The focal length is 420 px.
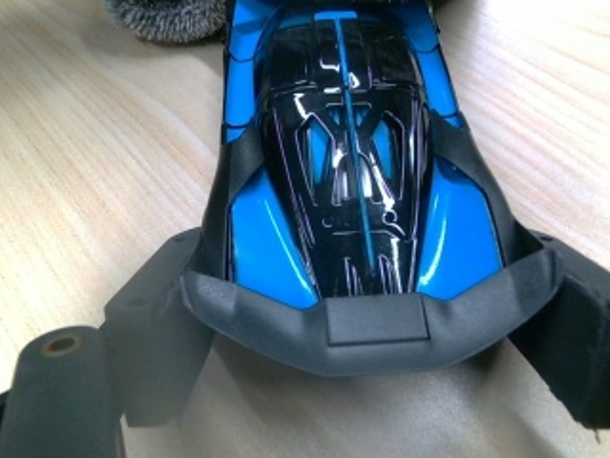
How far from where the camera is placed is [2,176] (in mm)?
132

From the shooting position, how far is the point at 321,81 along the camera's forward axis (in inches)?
3.52

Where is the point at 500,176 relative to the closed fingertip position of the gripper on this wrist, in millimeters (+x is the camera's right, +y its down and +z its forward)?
(46, -22, 11)

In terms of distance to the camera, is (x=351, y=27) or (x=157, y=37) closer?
(x=351, y=27)

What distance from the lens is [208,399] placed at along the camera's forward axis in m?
0.10

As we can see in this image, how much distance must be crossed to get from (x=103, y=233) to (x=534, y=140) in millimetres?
135

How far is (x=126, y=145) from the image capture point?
0.445 feet

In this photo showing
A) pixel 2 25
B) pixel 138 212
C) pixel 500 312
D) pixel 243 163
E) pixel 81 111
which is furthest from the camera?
pixel 2 25

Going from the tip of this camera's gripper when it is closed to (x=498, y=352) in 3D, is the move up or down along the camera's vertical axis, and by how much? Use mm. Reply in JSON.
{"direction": "down", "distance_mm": 23}

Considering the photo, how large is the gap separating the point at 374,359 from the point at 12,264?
10.6 centimetres

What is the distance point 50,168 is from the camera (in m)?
0.13

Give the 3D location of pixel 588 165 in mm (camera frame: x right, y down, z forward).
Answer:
(87, -20, 124)

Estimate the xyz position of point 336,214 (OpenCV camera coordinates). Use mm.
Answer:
(6, -3, 74)

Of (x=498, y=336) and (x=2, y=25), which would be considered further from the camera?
(x=2, y=25)

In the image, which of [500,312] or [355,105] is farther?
[355,105]

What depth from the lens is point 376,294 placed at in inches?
2.66

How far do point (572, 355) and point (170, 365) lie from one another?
2.63 inches

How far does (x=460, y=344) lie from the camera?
6.6 centimetres

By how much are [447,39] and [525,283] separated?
0.12m

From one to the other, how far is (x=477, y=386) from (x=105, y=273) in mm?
98

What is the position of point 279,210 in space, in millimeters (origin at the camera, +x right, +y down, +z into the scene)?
(-5, -3, 78)

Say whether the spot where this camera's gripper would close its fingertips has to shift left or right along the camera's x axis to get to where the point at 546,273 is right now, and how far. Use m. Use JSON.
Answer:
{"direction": "right", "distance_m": 0.028}

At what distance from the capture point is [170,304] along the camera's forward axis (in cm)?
6.8

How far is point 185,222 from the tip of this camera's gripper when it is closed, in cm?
4.8

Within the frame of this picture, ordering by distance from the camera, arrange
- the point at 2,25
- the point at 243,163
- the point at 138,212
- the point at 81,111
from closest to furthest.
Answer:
1. the point at 243,163
2. the point at 138,212
3. the point at 81,111
4. the point at 2,25

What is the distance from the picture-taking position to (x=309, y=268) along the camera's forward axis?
7.1 cm
